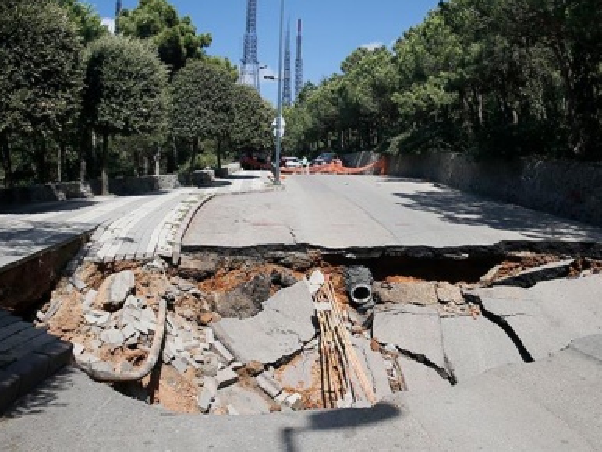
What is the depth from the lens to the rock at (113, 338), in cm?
701.6
